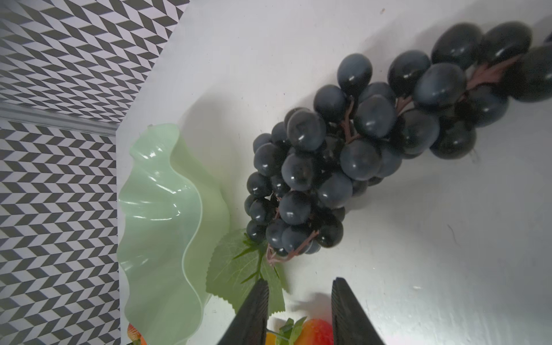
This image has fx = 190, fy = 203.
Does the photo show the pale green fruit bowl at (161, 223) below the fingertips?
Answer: no
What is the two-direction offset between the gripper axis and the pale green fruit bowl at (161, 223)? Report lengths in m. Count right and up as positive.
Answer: (-0.177, -0.095)
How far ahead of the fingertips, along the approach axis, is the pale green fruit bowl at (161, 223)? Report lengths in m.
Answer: 0.156
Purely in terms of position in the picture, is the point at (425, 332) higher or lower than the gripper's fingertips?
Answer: lower
